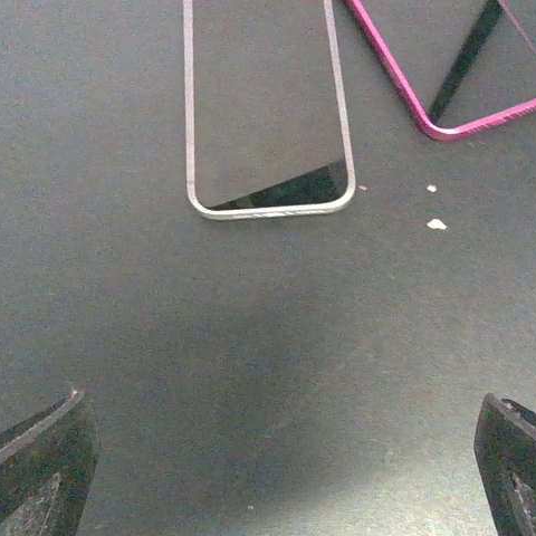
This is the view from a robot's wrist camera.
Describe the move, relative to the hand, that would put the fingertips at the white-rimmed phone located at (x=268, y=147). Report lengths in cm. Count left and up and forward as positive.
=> (+1.0, +3.5, +13.6)
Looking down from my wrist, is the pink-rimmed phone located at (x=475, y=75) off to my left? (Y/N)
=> N.
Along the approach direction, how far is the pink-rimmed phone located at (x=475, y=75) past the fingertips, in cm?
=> 16.2
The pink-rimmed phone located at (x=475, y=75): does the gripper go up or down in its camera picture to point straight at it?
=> up
